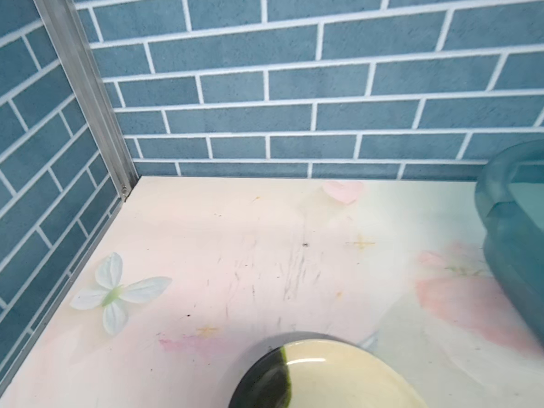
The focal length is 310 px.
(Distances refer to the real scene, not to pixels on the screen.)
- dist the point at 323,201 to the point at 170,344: 0.261 m
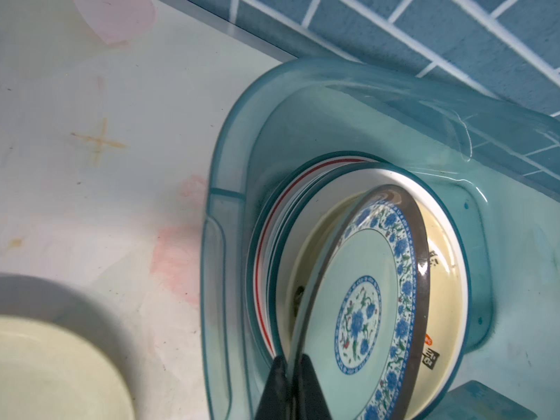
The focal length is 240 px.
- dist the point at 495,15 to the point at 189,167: 0.260 m
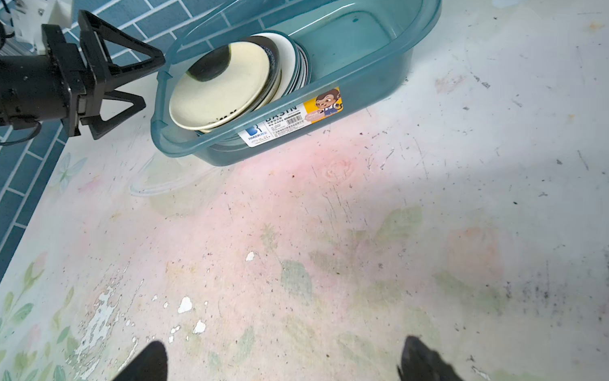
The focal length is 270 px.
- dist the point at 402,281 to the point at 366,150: 0.141 m
